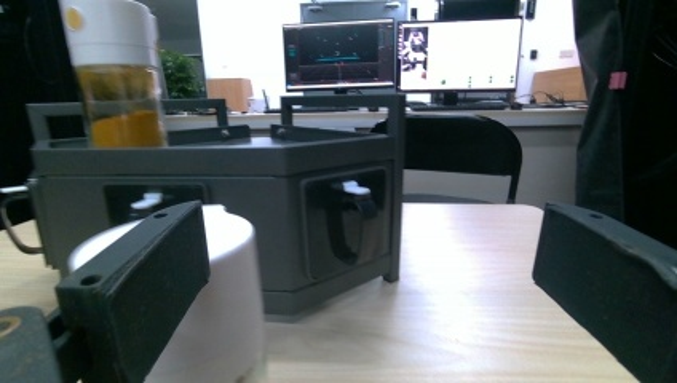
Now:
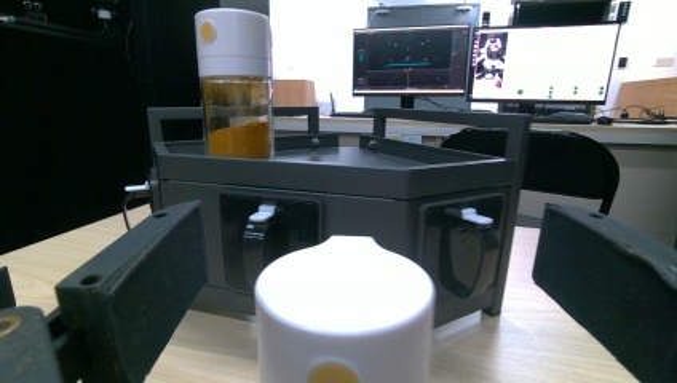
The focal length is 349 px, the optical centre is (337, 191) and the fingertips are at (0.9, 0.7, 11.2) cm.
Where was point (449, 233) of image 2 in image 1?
[339, 208]
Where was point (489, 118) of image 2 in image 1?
[378, 100]
